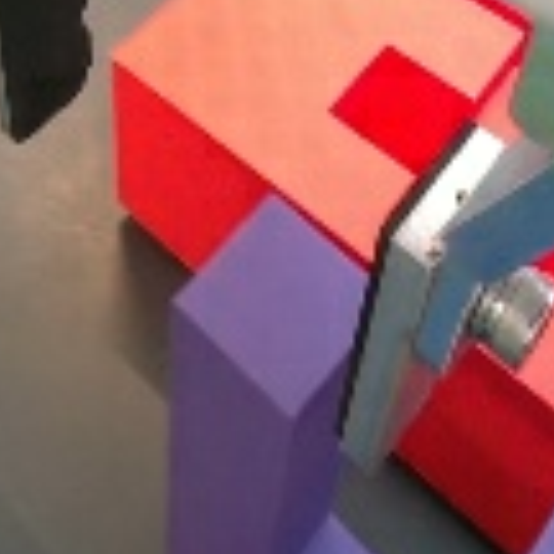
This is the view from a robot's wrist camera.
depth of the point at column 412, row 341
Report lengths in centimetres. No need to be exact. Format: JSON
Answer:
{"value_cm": 12}
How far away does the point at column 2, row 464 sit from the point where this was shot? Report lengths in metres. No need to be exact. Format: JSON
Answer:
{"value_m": 0.24}
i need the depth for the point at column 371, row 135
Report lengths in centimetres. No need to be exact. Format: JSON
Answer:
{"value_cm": 28}
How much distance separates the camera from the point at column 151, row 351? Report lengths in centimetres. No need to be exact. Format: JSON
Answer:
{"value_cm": 27}
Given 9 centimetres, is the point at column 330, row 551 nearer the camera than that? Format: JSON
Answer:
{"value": false}
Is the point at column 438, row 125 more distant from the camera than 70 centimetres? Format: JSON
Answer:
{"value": false}
